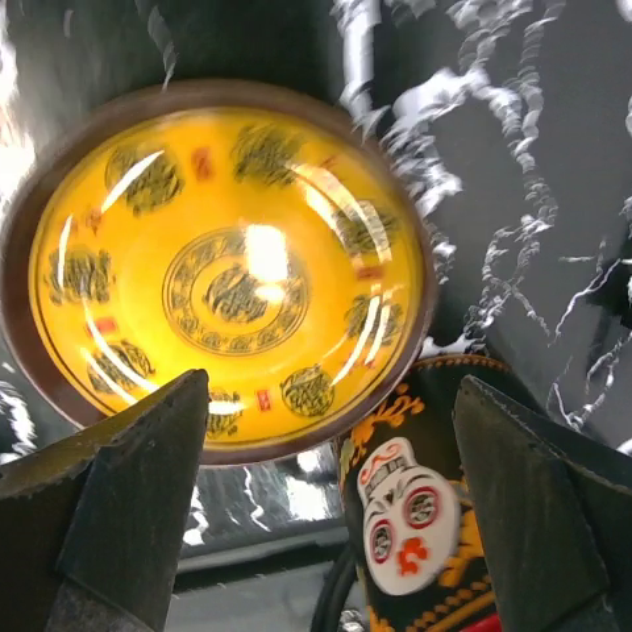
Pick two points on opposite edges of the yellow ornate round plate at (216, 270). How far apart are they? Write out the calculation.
Physical size ≈ 14.8 cm
Edges: (12, 202), (425, 335)
Size in pixels = √((425 - 12)² + (335 - 202)²) = 434 px
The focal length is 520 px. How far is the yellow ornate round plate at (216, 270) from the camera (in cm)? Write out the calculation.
Depth = focal length × physical size / size in pixels = 520 × 14.8 / 434 = 17.7 cm
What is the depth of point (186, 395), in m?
0.128
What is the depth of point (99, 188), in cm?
16.1
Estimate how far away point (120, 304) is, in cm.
18.7
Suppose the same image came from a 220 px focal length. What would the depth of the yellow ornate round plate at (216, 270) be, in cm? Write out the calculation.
Depth = focal length × physical size / size in pixels = 220 × 14.8 / 434 = 7.5 cm
